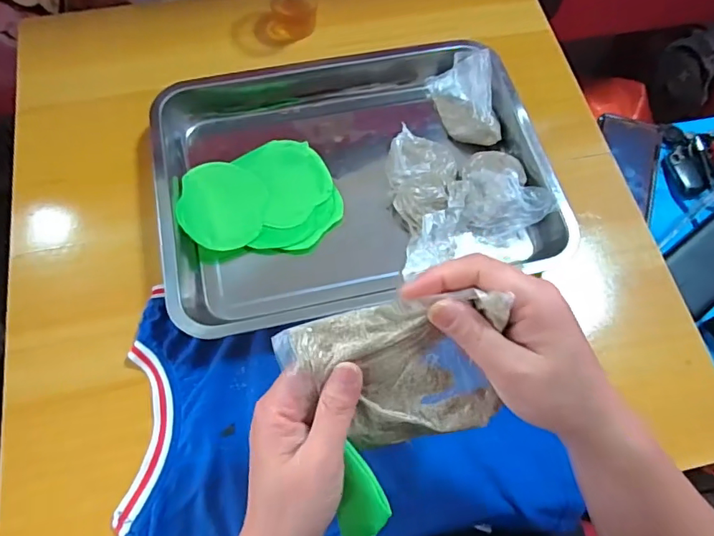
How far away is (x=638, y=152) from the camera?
0.629 m

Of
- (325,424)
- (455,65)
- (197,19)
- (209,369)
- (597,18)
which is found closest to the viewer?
(325,424)

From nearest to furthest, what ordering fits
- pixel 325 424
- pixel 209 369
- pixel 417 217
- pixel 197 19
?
pixel 325 424 → pixel 209 369 → pixel 417 217 → pixel 197 19

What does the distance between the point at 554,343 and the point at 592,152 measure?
35.4cm

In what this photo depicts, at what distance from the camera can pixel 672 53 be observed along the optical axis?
3.520ft

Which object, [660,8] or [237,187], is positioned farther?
[660,8]

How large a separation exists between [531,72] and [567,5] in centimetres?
86.2

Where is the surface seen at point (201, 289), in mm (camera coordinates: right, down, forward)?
(-137, 19, 426)

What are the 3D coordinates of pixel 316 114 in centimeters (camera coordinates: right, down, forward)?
(-4.5, -16.8, 52.8)

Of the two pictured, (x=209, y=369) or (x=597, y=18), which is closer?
(x=209, y=369)

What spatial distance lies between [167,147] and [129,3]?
291mm

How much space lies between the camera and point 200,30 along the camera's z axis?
574 millimetres

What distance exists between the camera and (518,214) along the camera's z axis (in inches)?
17.80

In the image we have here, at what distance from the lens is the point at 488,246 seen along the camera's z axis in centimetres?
45.4

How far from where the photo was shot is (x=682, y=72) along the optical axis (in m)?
1.060

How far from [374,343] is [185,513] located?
9.27 inches

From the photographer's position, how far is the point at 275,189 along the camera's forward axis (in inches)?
18.58

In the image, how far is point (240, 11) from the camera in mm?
602

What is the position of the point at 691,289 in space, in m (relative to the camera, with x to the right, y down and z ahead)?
(0.381, 0.024, 0.551)

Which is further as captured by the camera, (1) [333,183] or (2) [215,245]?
(1) [333,183]

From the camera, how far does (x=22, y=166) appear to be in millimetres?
480

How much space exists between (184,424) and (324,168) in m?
0.268

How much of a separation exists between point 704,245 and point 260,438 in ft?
1.854
